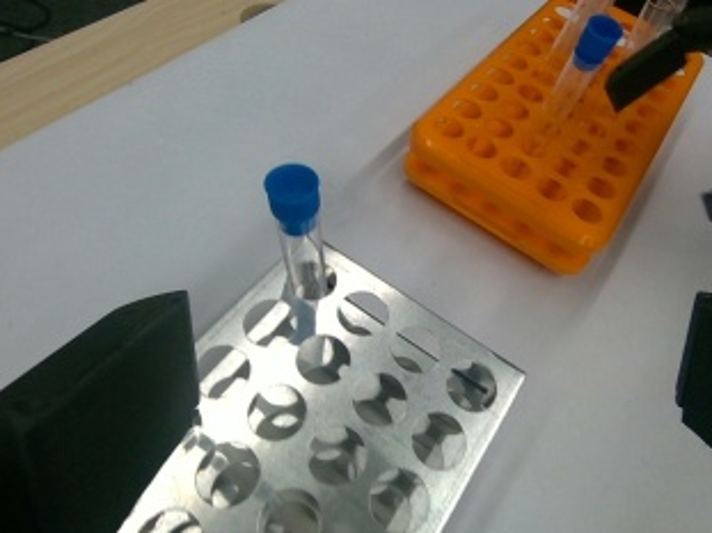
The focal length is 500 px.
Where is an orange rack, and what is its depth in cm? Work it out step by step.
Location: (548, 193)
Endpoints: (465, 77), (645, 173)
Apparent size = sqrt((645 - 465)^2 + (173 - 77)^2) = 204 px
True size: about 12.3 cm
Distance = focal length * true size / apparent size = 500 * 12.3 / 204 = 30.1 cm
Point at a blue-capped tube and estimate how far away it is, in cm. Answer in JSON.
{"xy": [291, 184], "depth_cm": 14.9}
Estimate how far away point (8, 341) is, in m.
0.229
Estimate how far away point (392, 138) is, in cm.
34.2
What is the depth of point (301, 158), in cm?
31.8
